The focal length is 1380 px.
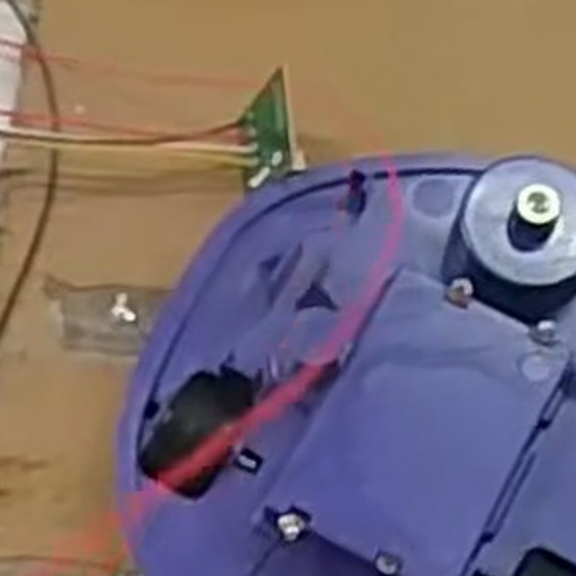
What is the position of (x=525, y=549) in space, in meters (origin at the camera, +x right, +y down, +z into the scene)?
(0.044, 0.048, 0.250)

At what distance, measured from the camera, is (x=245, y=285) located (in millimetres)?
267

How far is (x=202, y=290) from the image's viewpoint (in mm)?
267

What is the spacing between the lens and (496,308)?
0.254 meters

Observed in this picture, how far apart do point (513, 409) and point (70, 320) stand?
3.63 inches

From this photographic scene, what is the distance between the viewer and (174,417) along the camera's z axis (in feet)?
0.846

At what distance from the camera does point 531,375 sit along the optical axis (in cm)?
25.2

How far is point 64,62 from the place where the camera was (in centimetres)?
30.4

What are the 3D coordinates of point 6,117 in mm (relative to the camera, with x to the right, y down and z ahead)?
(-60, -36, 300)

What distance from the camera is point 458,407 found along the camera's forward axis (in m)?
0.250

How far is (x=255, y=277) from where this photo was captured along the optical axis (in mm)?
267

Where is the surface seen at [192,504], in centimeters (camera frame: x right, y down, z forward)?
(-1.7, 3.9, 25.2)

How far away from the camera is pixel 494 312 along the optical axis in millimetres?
254

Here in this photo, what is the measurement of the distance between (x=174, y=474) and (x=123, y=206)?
0.065 m
